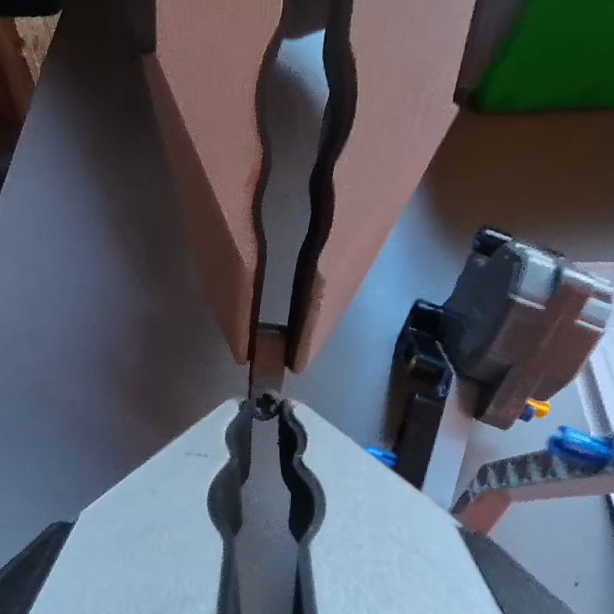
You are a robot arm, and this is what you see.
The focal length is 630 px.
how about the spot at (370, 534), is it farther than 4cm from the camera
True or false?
true
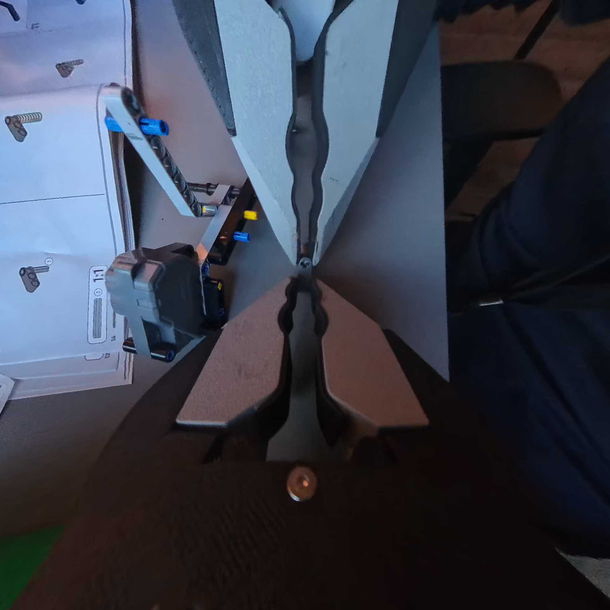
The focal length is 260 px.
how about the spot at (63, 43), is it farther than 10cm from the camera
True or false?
true
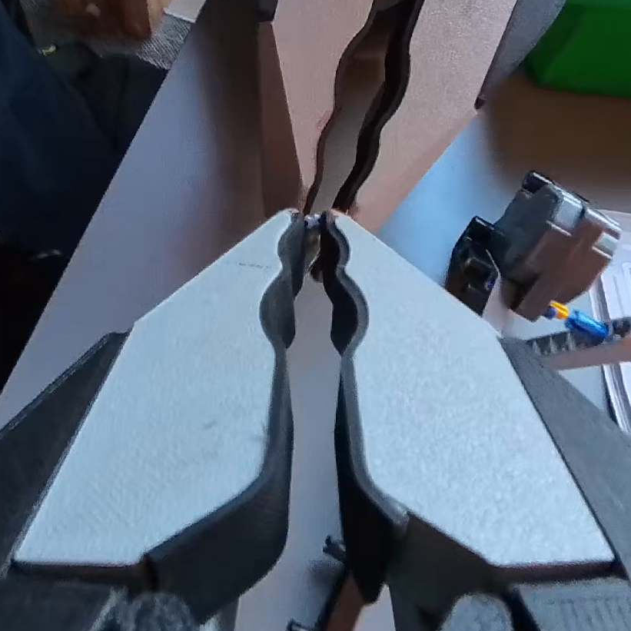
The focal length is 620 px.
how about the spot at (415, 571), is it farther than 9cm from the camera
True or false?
false
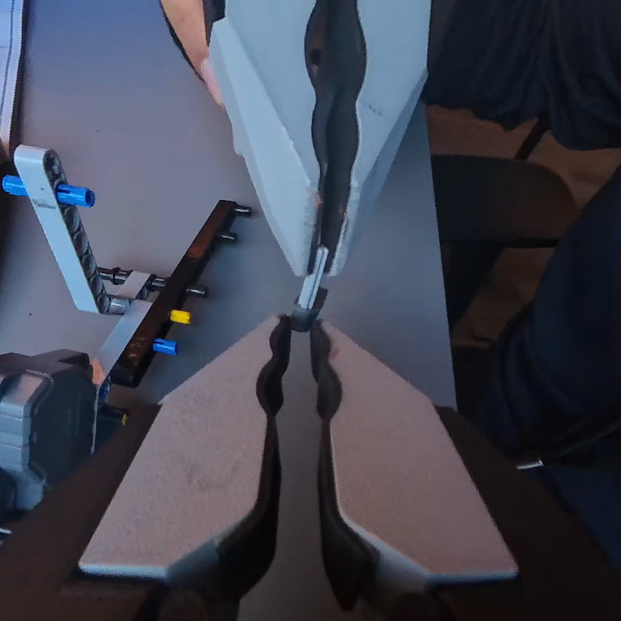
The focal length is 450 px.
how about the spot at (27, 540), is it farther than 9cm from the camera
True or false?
false
